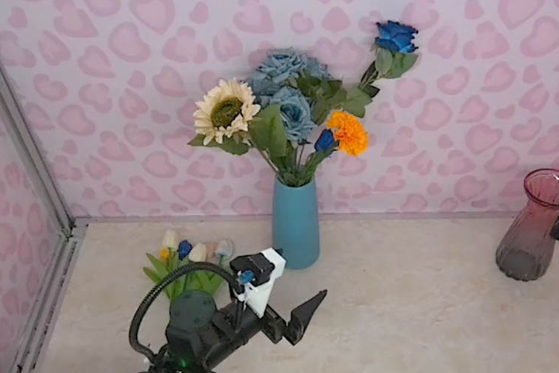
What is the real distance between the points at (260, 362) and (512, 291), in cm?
52.2
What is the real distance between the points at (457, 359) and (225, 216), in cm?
58.7
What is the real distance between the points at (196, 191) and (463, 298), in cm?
60.2
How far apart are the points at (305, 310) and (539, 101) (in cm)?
65.3
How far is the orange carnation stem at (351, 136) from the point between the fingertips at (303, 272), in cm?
22.8
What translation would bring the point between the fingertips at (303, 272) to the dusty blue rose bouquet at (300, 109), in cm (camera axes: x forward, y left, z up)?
6.5, 0.5, 25.9
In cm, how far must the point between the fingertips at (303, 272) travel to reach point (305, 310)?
8.3
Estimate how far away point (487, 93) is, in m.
1.042
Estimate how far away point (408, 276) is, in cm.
113.2
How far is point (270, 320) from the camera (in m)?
0.744
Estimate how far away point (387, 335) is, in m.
1.040
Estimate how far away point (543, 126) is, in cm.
109.8
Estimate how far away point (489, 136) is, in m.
1.113
